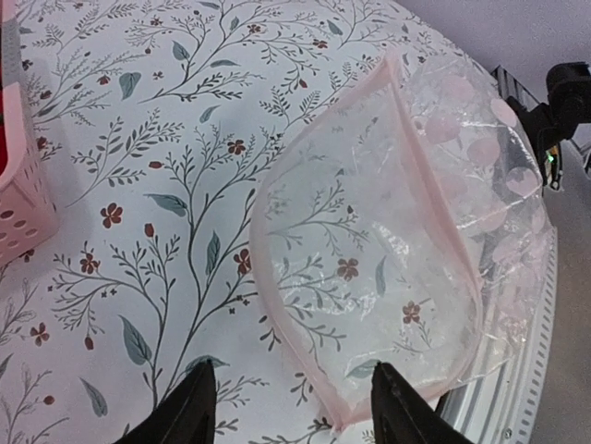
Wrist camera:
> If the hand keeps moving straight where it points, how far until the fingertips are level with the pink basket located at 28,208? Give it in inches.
Something like 2.1 inches.
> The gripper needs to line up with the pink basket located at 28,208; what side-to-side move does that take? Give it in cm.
Should be 14.0 centimeters left.
